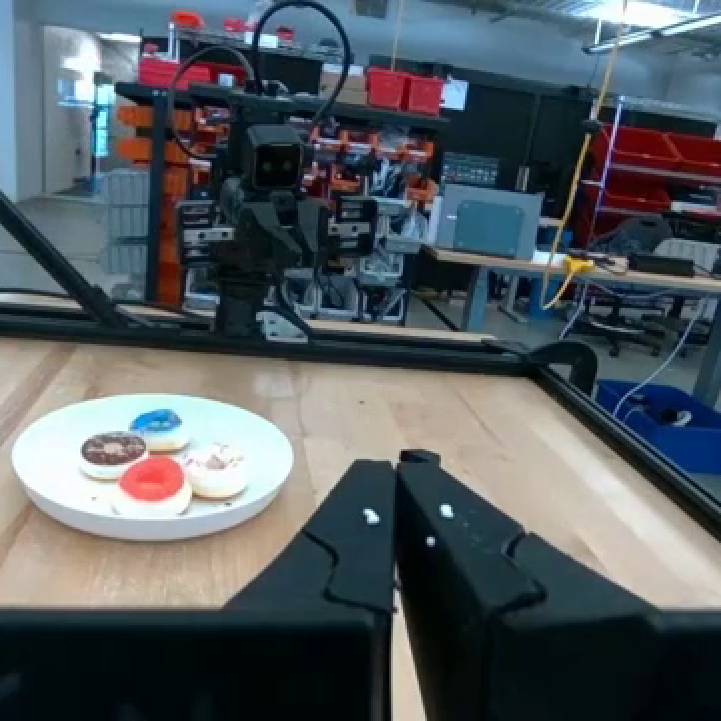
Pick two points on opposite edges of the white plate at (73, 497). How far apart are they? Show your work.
Real size ≈ 18.6 cm
Edge pixels: (15, 467), (291, 467)
Apparent size = 291 − 15 = 276 px
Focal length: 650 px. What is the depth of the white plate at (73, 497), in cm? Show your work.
Depth = focal length × real size ÷ apparent size = 650 × 18.6 ÷ 276 = 43.8 cm
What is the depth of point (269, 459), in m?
0.489
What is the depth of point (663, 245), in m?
2.907
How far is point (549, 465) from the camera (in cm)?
57.7
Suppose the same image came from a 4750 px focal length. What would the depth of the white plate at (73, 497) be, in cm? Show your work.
Depth = focal length × real size ÷ apparent size = 4750 × 18.6 ÷ 276 = 320.1 cm
